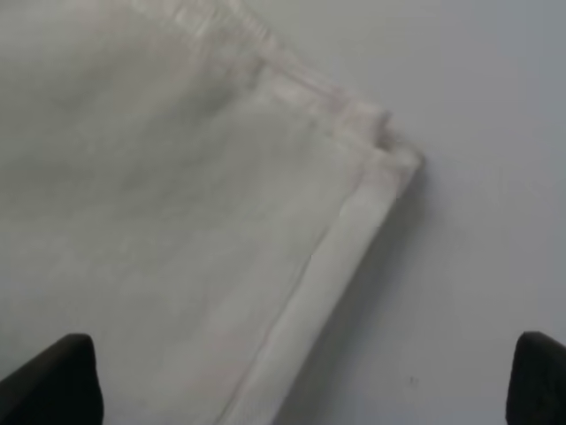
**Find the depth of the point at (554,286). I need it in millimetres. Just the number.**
259

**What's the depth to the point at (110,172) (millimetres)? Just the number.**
225

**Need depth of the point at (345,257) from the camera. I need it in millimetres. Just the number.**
236

